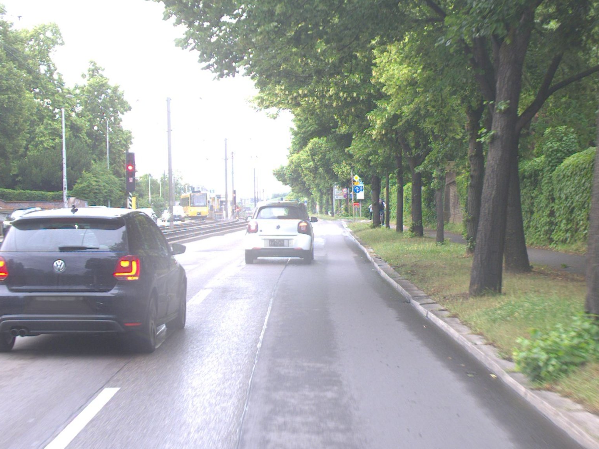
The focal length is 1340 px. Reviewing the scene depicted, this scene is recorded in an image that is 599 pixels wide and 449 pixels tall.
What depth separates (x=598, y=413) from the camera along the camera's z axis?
9.16 meters

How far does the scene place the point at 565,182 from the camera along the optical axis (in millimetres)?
37606

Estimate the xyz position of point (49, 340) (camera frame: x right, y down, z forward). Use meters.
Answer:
(-2.23, 1.03, 11.98)

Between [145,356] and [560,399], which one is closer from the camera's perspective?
[560,399]

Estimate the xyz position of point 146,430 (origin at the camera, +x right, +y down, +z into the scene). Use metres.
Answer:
(-1.01, 1.35, 8.86)

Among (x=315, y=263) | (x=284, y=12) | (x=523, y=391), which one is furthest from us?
(x=315, y=263)

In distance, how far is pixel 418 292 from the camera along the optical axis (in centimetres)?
2127

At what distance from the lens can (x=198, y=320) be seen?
17016mm

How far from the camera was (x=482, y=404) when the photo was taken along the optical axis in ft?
33.9

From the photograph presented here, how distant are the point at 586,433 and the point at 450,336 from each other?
6761mm

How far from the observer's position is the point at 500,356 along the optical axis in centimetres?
1276

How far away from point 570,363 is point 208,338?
537cm

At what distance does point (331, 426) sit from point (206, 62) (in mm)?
16314

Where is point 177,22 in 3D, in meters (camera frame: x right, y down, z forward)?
(-2.02, -3.32, 22.20)

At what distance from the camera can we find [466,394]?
426 inches

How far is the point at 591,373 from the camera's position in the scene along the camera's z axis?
10.2 metres

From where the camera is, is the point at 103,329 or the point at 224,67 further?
the point at 224,67

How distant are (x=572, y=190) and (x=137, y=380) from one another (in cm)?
2675

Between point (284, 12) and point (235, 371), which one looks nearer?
point (235, 371)

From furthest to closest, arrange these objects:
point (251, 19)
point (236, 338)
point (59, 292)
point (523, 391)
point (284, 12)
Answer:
point (251, 19) > point (284, 12) > point (236, 338) > point (59, 292) > point (523, 391)

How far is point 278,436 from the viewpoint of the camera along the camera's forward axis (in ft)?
28.9

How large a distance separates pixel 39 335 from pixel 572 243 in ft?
87.9

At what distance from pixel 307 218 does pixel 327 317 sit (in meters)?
14.0
